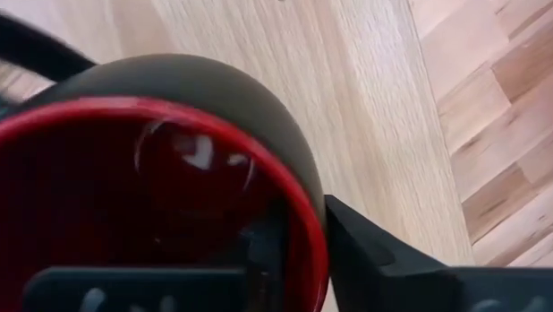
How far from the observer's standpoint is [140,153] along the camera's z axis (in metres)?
0.142

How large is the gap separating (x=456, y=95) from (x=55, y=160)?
24.5 centimetres

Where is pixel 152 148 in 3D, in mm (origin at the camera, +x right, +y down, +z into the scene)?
(-61, -4, 145)

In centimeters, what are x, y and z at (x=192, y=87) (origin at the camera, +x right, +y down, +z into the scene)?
(-2.1, -1.7, 7.3)

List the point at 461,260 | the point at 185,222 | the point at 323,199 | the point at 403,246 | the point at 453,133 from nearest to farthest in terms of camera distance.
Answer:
the point at 403,246 < the point at 323,199 < the point at 185,222 < the point at 461,260 < the point at 453,133

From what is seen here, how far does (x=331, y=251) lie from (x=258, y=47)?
0.363 feet

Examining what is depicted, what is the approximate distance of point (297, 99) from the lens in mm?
161

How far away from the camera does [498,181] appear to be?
0.772 ft

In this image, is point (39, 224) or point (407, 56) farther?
point (407, 56)

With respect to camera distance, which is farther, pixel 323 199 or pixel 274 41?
pixel 274 41

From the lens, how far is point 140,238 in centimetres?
13.6

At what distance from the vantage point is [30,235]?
98 mm

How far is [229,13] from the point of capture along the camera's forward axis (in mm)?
146

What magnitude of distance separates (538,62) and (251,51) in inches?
8.54

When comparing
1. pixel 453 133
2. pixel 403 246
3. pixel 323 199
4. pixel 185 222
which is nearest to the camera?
pixel 403 246

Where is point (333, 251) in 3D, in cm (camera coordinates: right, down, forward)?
(1.7, 2.8, 8.4)

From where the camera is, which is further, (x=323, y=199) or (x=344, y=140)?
(x=344, y=140)

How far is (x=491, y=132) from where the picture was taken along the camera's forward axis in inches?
8.78

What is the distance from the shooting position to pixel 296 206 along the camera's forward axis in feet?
0.234

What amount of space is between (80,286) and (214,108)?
1.71 inches

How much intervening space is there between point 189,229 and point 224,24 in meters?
0.105

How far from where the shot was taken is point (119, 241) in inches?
5.02

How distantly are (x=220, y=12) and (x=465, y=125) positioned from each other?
0.643 feet
